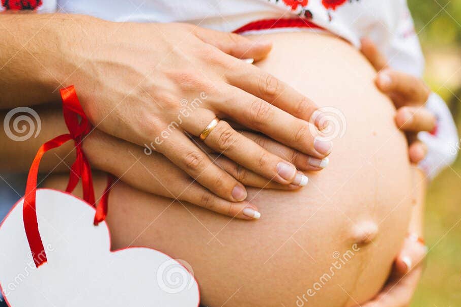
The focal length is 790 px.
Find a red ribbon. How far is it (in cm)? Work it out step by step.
Position in the image: (74, 178)
Opposite edges: (38, 266), (75, 91)
Apparent size = √((75 − 38)² + (266 − 91)²) = 179 px
Real size ≈ 12.3 cm
Distance from the camera = focal length × real size / apparent size = 790 × 12.3 / 179 = 54.3 cm
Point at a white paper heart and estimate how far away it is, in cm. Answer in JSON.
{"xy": [89, 292], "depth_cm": 55.2}
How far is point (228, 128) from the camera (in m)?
0.544
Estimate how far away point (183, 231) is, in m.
0.565
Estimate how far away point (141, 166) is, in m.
0.553
